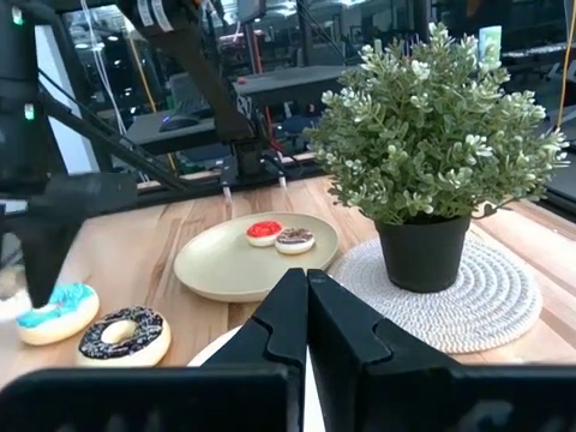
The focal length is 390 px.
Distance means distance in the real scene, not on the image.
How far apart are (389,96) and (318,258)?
0.211m

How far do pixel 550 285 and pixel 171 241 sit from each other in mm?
479

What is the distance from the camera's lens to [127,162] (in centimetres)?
78.8

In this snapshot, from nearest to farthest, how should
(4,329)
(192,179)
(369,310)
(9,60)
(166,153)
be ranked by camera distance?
(369,310)
(9,60)
(4,329)
(192,179)
(166,153)

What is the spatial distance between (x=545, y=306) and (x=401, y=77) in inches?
9.24

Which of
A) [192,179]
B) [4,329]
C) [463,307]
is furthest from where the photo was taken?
[192,179]

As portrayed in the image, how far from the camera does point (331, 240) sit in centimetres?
47.3

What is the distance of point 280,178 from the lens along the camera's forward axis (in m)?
0.763

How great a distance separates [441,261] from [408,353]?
0.317m

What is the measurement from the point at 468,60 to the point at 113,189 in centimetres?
28.2

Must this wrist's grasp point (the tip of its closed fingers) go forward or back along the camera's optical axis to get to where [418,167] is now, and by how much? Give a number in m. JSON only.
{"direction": "forward", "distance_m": 0.174}

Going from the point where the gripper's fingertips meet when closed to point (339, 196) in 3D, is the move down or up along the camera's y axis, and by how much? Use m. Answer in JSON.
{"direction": "up", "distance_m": 0.035}

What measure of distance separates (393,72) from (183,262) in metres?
0.315

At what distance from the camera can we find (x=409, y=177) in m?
0.298

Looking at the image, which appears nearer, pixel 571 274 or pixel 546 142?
pixel 546 142

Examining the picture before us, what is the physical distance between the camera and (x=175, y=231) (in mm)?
632

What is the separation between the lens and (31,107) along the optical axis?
255 millimetres

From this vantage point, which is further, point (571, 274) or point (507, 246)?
point (507, 246)

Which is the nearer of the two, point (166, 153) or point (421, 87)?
point (421, 87)

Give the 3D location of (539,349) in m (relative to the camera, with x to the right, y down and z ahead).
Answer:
(0.191, 0.102, 0.303)

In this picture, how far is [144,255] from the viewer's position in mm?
560

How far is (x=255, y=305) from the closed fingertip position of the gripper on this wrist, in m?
0.307

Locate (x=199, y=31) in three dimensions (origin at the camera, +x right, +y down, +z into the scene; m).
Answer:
(-0.123, -0.256, 0.534)

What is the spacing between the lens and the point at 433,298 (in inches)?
14.52

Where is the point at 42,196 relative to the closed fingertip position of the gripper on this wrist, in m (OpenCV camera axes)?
(-0.161, -0.031, 0.130)

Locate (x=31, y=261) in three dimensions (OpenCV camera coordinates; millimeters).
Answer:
(-172, 30, 252)

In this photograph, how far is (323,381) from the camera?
83mm
